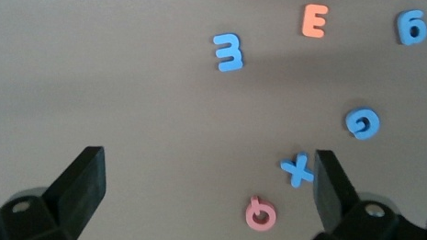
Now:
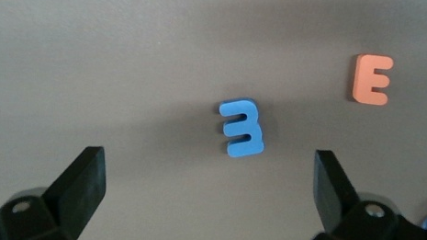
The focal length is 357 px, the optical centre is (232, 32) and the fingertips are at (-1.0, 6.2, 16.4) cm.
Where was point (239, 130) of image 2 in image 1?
[227, 53]
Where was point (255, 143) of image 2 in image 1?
[237, 62]
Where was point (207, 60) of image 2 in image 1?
[205, 7]
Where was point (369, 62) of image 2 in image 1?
[312, 9]
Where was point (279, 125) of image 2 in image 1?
[253, 50]
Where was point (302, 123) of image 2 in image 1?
[268, 50]
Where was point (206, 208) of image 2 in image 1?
[204, 106]
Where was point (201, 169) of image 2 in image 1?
[201, 80]
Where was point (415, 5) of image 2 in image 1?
out of view
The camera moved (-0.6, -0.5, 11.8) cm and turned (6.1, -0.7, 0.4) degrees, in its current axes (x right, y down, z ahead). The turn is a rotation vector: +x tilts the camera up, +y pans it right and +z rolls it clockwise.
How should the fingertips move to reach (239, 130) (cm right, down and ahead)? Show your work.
In image 1: (227, 53)
Lens distortion: small
Corrected for the turn = (227, 53) rotated by (-6.1, 0.7, -0.4) degrees = (232, 92)
Disparity in y = 92 - 130 = -38 px
Pixels from centre = 92 - 32 = 60 px
Depth = (focal length * move down - pixels from centre * move ahead) / disparity = (357 * (-0.5) - 60 * 11.8) / (-38) = (-178.5 - 708) / (-38) = -886.5 / (-38) = 23.3 cm
Right of the camera = (x - centre x) * depth / focal length = (239 - 232) * 23.3 / 357 = 0.5 cm
Down from the camera = (y - centre y) * depth / focal length = (130 - 32) * 23.3 / 357 = 6.4 cm
From the fingertips = (right, down, depth) - fingertips = (0.5, 6.4, 23.3) - (-1.0, 6.2, 16.4) = (1.5, 0.2, 6.9) cm
Between the fingers? no
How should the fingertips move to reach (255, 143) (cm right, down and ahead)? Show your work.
In image 1: (237, 62)
Lens distortion: small
Corrected for the turn = (237, 62) rotated by (-6.1, 0.7, -0.4) degrees = (242, 101)
Disparity in y = 101 - 143 = -42 px
Pixels from centre = 101 - 32 = 69 px
Depth = (focal length * move down - pixels from centre * move ahead) / disparity = (357 * (-0.5) - 69 * 11.8) / (-42) = (-178.5 - 814.2) / (-42) = -992.7 / (-42) = 23.6 cm
Right of the camera = (x - centre x) * depth / focal length = (255 - 232) * 23.6 / 357 = 1.5 cm
Down from the camera = (y - centre y) * depth / focal length = (143 - 32) * 23.6 / 357 = 7.3 cm
From the fingertips = (right, down, depth) - fingertips = (1.5, 7.3, 23.6) - (-1.0, 6.2, 16.4) = (2.5, 1.1, 7.2) cm
Between the fingers? no
